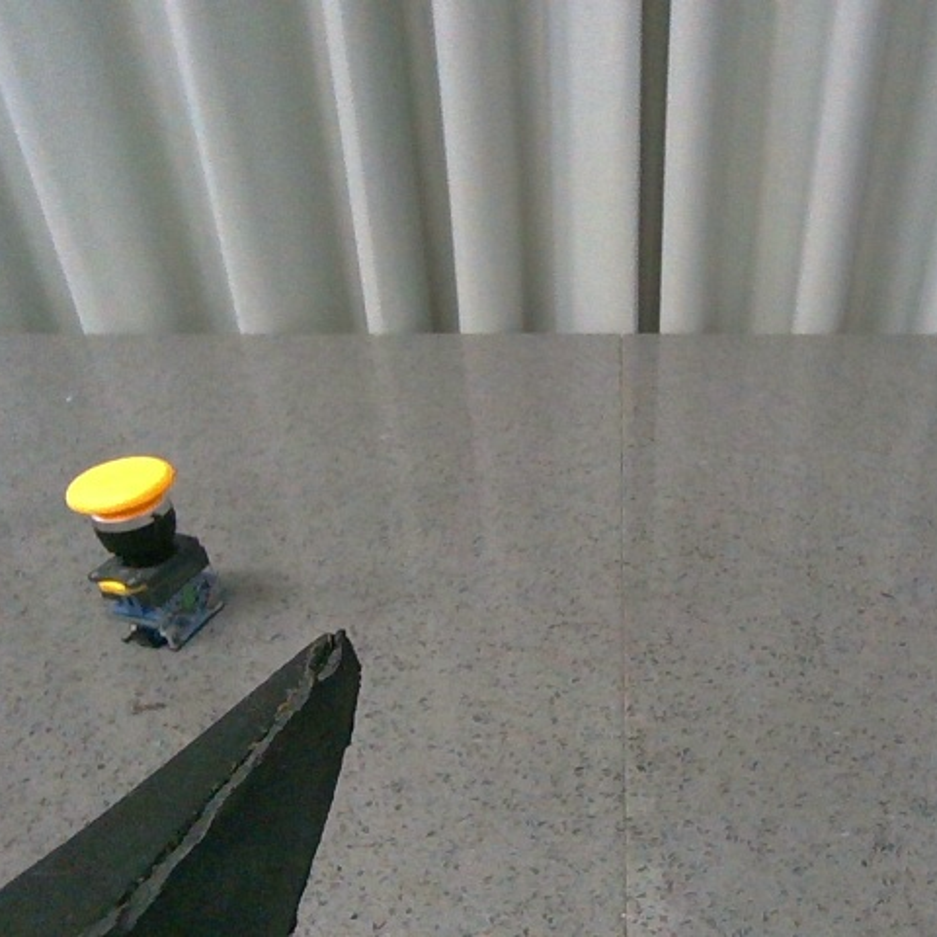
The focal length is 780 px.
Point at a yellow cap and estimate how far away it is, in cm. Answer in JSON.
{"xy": [118, 488], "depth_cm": 30.3}
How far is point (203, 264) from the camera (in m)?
0.701
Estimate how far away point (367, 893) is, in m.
0.245
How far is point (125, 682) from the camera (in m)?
0.322
